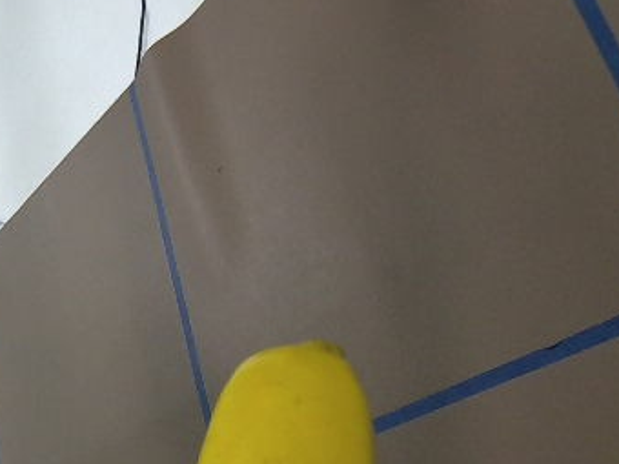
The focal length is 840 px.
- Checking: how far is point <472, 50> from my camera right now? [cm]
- 54.3 centimetres
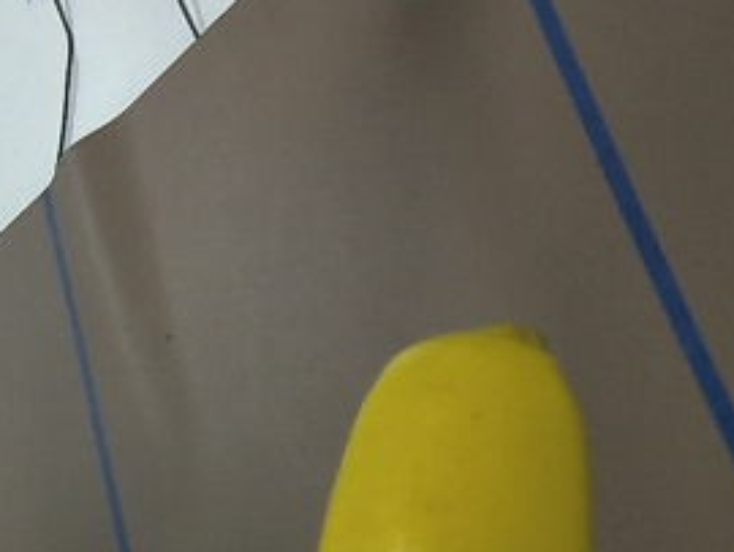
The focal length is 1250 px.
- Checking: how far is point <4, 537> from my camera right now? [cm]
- 85.1 centimetres
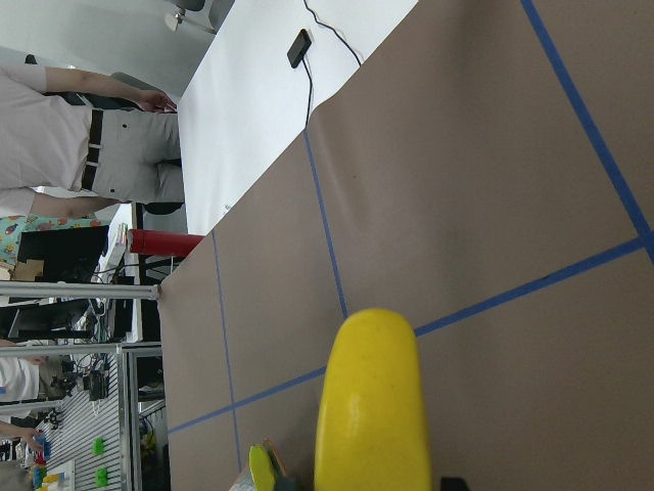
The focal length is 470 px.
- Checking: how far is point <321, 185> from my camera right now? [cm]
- 77.2 centimetres
